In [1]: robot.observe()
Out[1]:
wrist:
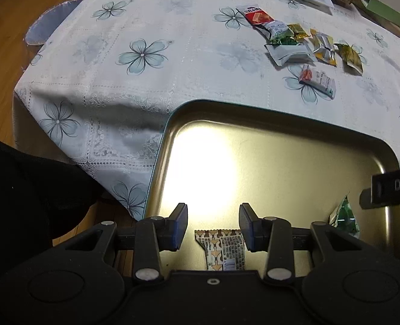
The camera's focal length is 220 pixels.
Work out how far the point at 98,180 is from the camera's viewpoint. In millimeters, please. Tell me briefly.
About 315 millimeters.
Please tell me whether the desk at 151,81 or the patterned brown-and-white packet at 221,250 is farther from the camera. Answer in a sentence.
The desk is the more distant one.
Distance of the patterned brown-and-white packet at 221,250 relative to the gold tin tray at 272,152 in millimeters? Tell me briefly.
roughly 126 millimeters
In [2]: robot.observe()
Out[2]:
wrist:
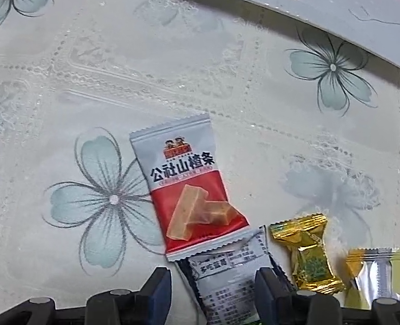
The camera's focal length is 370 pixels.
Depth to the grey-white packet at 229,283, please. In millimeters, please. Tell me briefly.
Maybe 178 millimeters.
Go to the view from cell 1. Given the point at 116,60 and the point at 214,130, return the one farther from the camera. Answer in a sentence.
The point at 116,60 lies farther out.
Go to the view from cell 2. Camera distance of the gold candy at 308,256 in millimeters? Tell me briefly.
Around 196 millimeters.
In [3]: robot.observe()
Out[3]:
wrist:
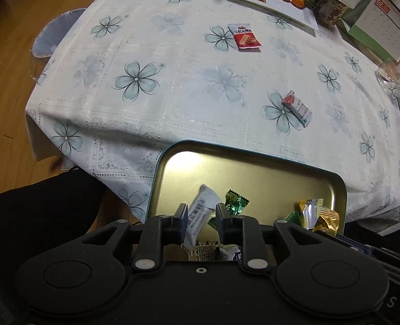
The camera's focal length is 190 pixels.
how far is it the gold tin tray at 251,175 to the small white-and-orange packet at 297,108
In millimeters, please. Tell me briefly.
Roughly 146 millimeters.
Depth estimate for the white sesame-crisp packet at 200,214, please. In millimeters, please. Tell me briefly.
235 millimeters.
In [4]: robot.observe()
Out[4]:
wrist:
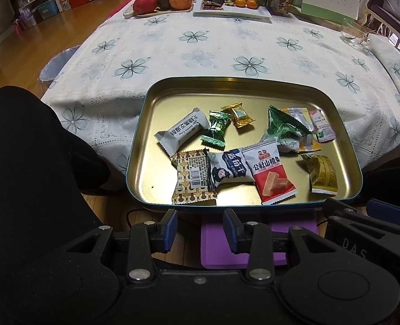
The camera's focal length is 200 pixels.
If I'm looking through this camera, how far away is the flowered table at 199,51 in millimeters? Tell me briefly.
Maybe 412 millimeters.
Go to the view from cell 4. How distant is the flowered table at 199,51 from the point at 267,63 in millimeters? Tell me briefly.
Around 153 millimeters, point to point.
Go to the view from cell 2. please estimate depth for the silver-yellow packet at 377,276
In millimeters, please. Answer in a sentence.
The camera is 200 millimeters from the silver-yellow packet at 377,276.
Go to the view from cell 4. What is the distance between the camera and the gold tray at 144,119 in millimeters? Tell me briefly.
288 millimeters from the camera.
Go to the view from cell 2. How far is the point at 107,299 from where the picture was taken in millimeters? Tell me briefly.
Approximately 97 millimeters.
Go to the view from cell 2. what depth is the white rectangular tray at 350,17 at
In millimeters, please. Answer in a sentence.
That's 275 millimeters.
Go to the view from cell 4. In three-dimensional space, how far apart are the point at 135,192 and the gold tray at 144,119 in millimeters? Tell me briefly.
Straight line: 108 millimeters.
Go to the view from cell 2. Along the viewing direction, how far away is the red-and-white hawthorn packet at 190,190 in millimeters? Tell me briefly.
Looks like 202 millimeters.
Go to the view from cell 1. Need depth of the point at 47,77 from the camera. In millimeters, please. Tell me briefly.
290 millimeters.
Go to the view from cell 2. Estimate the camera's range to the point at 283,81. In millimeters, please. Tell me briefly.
Around 245 millimeters.
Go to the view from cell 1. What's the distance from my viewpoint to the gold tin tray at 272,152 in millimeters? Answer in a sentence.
I'd estimate 250 millimeters.
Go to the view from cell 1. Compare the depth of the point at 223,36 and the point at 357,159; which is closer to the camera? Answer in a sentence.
The point at 357,159 is closest.
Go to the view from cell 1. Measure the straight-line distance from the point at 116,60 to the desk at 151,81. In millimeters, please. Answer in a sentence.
I get 76 millimeters.
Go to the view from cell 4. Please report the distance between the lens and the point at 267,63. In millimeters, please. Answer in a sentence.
The point at 267,63 sits about 387 millimeters away.
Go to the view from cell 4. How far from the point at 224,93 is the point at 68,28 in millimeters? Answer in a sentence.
I get 2186 millimeters.
